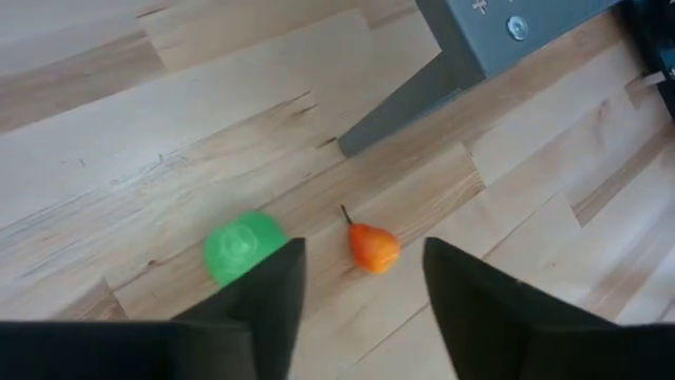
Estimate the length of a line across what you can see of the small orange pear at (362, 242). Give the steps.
Actual size ≈ 2.4 cm
Edges: (353, 259), (372, 226)
Size in the image = sqrt((372 - 353)^2 + (259 - 226)^2) = 38 px
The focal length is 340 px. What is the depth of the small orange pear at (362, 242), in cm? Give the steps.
Distance from the camera = focal length * actual size / size in the image = 340 * 2.4 / 38 = 21.5 cm
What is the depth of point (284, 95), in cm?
23.0
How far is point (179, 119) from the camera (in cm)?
20.5
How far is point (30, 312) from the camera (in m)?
0.169
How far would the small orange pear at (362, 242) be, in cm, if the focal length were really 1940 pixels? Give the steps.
Distance from the camera = focal length * actual size / size in the image = 1940 * 2.4 / 38 = 122.5 cm
